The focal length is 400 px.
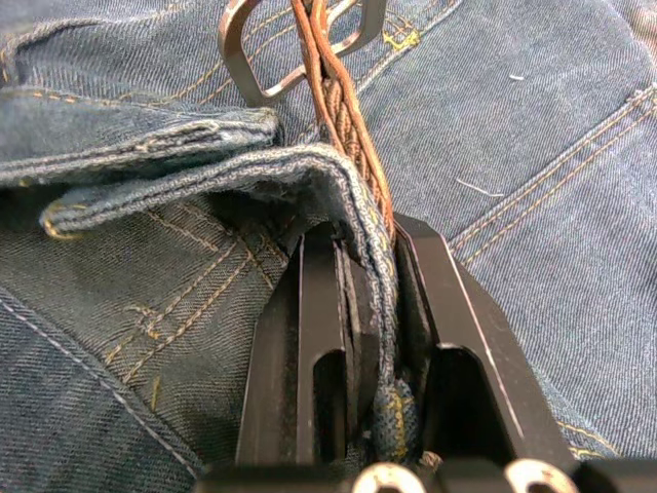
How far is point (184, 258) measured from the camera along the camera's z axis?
10.1 centimetres

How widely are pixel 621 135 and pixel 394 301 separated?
106 mm

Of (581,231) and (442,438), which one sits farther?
(581,231)

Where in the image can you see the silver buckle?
(297, 52)

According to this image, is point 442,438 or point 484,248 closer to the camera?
point 442,438

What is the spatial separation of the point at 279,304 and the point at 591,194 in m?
0.102

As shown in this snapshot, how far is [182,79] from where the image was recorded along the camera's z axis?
0.393 ft

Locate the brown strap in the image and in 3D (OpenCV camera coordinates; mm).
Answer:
[345, 114], at (3, -25, 80)

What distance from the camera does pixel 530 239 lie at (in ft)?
0.362

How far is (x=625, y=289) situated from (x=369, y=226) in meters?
0.084

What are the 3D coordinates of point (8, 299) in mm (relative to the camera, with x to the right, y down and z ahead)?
(-73, 13, 91)

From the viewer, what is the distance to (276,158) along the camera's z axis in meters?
0.072

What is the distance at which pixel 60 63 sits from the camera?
111mm

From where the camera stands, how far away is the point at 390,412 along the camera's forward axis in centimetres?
6.4

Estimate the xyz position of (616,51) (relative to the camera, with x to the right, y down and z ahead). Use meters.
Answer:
(0.096, -0.064, 0.135)

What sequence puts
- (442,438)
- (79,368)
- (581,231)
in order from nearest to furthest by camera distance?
(442,438), (79,368), (581,231)

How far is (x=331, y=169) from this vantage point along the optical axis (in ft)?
0.234

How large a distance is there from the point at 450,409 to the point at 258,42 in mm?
111

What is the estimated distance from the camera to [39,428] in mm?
81
